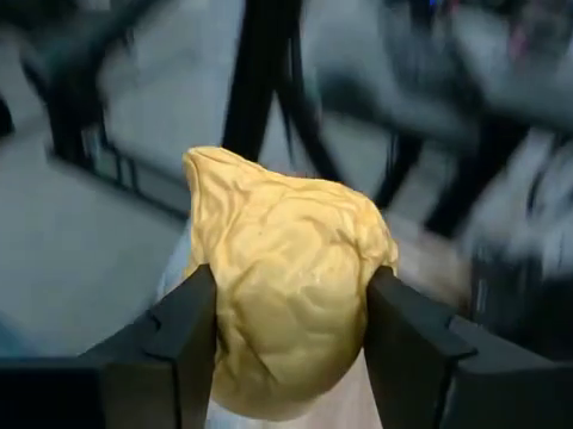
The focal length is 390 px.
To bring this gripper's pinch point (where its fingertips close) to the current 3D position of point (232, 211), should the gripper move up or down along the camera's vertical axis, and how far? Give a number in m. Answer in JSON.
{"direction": "up", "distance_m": 0.020}

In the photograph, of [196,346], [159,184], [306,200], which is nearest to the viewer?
[196,346]

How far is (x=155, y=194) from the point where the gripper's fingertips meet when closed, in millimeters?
417

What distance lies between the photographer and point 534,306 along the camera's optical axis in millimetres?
421

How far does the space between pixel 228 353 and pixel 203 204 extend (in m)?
0.041

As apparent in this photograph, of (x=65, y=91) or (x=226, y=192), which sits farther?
(x=65, y=91)

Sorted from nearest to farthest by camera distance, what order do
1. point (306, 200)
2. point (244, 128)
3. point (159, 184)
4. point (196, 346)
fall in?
point (196, 346), point (306, 200), point (244, 128), point (159, 184)

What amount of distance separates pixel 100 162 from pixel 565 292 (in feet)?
1.790

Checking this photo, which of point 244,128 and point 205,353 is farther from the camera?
point 244,128

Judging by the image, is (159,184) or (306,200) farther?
(159,184)

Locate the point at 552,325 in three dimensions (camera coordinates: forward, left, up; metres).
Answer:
(0.404, -0.258, -0.109)

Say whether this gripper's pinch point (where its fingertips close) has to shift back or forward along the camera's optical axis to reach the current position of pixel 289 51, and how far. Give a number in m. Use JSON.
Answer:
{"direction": "forward", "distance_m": 0.211}

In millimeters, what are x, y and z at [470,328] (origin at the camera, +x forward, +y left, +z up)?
(73, -33, -20)

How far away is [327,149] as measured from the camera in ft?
1.204

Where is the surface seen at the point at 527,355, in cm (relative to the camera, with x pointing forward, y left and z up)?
(6.5, -3.8, -2.2)

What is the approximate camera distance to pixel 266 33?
1.010 ft

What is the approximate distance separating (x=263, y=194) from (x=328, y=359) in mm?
43

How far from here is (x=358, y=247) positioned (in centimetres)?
9.5

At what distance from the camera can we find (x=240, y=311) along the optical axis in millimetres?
86

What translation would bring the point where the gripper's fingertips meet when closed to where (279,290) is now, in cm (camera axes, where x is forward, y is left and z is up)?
(-2.4, 0.1, 0.2)

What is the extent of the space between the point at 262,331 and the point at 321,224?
29 mm

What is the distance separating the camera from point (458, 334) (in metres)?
0.070

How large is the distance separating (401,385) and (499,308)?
0.444 metres

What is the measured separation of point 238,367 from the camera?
8.9 cm

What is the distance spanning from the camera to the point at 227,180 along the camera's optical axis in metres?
0.109

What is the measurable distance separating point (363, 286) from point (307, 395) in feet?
0.095

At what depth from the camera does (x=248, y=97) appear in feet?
1.129
